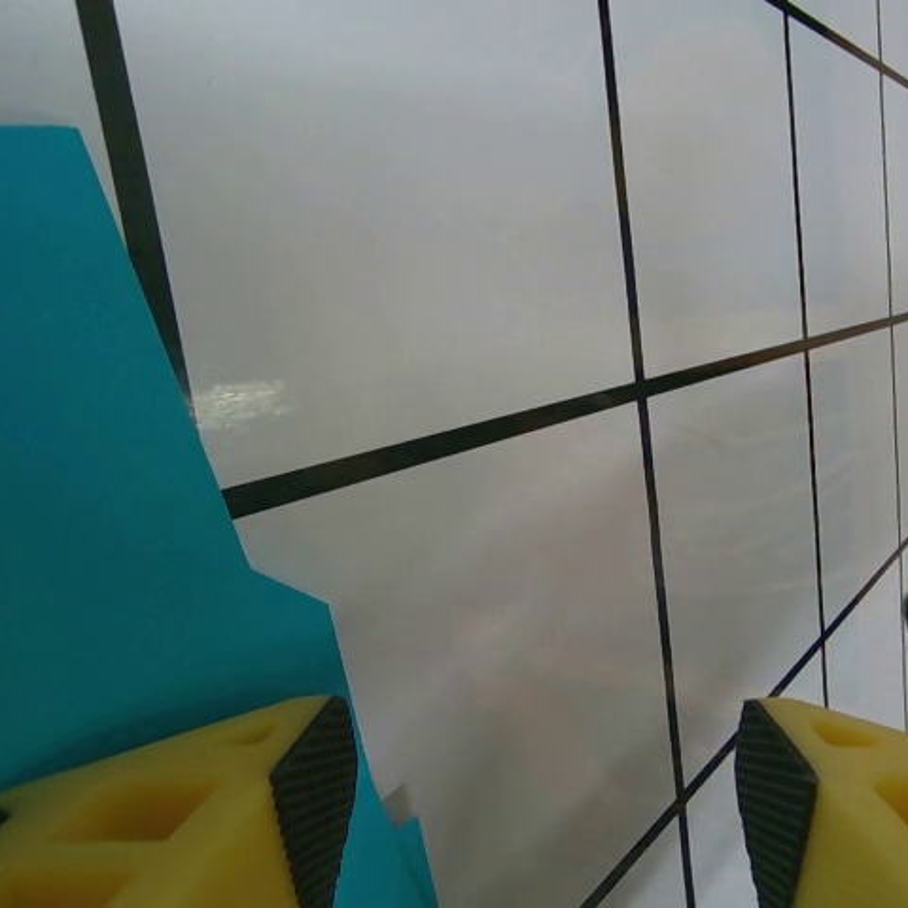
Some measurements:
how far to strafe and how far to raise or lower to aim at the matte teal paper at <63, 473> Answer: Left by 2.0 inches, up by 1.4 inches
